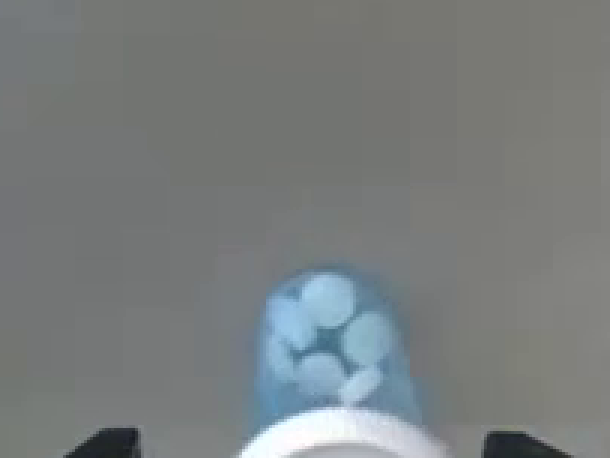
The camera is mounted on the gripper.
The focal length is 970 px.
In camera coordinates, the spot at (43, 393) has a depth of 16.3 centimetres.
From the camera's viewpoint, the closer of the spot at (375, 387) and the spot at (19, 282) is the spot at (375, 387).
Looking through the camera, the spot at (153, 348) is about 16.1 centimetres away.
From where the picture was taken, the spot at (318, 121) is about 15.3 centimetres away.
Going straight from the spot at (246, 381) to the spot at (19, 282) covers 4.2 centimetres.
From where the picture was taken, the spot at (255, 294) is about 15.9 centimetres away.
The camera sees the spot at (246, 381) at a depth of 16.3 centimetres.
